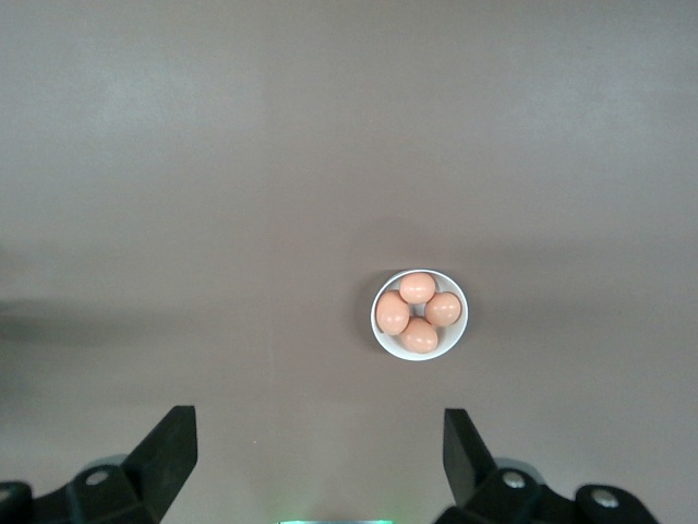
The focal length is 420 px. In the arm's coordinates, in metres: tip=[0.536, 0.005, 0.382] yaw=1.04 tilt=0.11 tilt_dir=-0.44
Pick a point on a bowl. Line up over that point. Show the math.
Bowl: at (388, 342)
Going straight down, the gripper lands at: (336, 242)
Gap right in the image ≈ 0.063 m
Gap up in the image ≈ -0.122 m
Image right, in the arm's axes = (cos(yaw), sin(yaw)) = (cos(1.04), sin(1.04)) = (0.506, 0.862)
Image up, in the arm's axes = (-sin(yaw), cos(yaw)) = (-0.862, 0.506)
Move = gap right × image right + gap up × image up = 0.063 × (0.506, 0.862) + (-0.122) × (-0.862, 0.506) = (0.137, -0.007) m
New position = tip + move = (0.536, 0.005) + (0.137, -0.007) = (0.673, -0.002) m
Distance to move = √(0.137² + (-0.007)²) = 0.137 m
Lined up already (within 0.02 m)? 0.137 ≥ 0.02, so no
